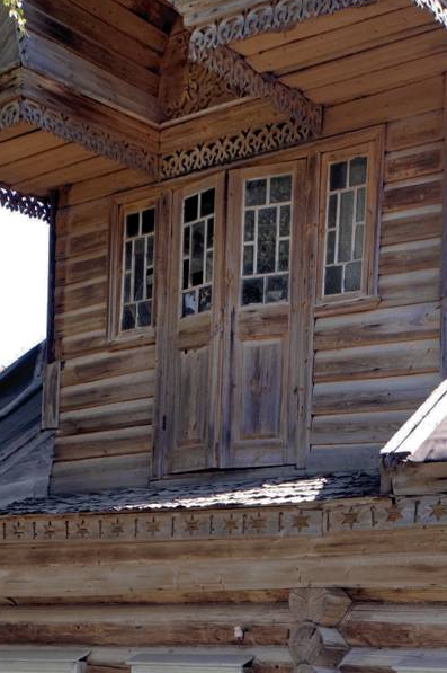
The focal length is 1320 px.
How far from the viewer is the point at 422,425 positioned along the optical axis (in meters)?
8.07

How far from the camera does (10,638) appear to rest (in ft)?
35.7

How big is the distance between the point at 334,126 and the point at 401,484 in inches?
124

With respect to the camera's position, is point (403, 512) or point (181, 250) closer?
point (403, 512)

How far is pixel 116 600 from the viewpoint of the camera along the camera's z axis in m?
10.1

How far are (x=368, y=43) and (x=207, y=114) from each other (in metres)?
1.95

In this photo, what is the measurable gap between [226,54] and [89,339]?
10.4 ft

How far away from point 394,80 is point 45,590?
15.4 feet

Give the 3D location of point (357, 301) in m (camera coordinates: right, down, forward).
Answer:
(0.96, -0.25, 9.51)

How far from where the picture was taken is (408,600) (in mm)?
8446

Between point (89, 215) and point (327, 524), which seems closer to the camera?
point (327, 524)

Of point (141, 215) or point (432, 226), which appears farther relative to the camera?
point (141, 215)

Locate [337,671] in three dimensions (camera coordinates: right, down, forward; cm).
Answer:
(76, 223, 861)

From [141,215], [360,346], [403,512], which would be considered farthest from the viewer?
[141,215]

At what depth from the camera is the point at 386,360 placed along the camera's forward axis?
30.6ft

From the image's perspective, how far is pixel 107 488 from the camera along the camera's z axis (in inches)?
423

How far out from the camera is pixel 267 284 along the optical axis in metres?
10.2

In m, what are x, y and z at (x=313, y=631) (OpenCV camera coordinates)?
(0.60, 1.95, 8.58)

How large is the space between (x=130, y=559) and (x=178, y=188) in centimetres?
311

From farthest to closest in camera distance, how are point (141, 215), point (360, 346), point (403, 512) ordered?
1. point (141, 215)
2. point (360, 346)
3. point (403, 512)

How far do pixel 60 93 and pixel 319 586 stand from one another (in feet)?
14.2

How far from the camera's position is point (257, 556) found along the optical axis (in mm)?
8920

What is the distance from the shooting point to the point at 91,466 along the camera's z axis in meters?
11.1
